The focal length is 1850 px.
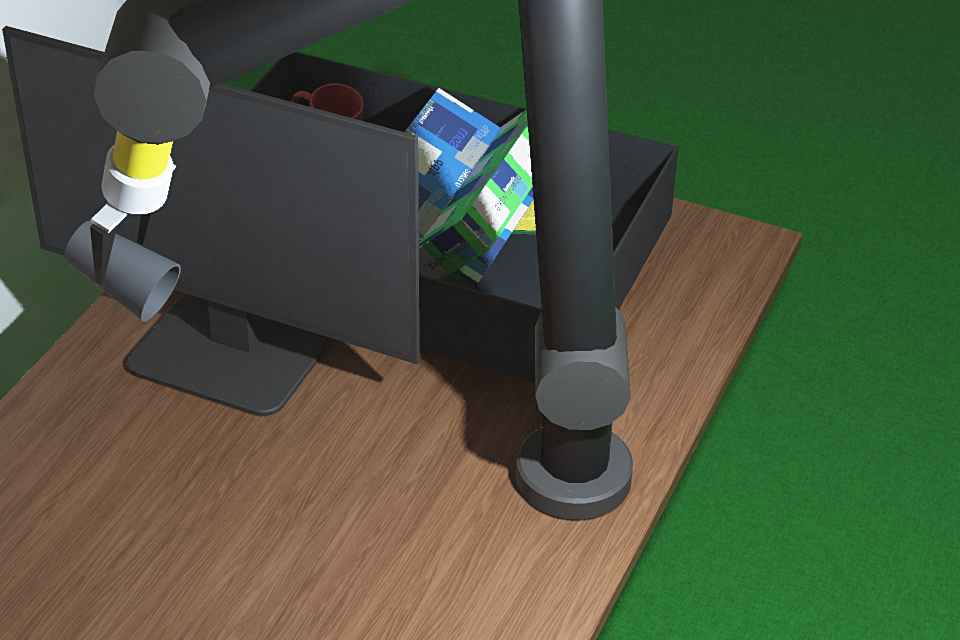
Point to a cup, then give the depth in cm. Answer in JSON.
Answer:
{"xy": [127, 272], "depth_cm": 198.9}

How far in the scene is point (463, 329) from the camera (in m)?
2.348

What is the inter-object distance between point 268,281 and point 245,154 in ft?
0.608

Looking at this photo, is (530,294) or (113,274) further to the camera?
(530,294)

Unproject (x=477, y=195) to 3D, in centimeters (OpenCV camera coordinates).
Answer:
(-0.3, -15.8, 235.5)

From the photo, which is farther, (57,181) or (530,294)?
(530,294)

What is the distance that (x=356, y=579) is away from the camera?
6.890 ft

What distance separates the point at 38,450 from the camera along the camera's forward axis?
2247 mm

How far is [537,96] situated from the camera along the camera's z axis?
1834mm

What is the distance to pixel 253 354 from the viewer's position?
237.1 cm

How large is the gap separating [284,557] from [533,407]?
386 mm

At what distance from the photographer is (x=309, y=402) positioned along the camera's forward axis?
2319 mm

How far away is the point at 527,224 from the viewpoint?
256.7cm

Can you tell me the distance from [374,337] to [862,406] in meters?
1.431

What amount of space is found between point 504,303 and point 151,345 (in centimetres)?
46.4

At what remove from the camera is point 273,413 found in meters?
2.298

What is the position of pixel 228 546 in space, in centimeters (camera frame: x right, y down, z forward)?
(-28.9, 26.1, 213.5)

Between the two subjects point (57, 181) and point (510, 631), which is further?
point (57, 181)
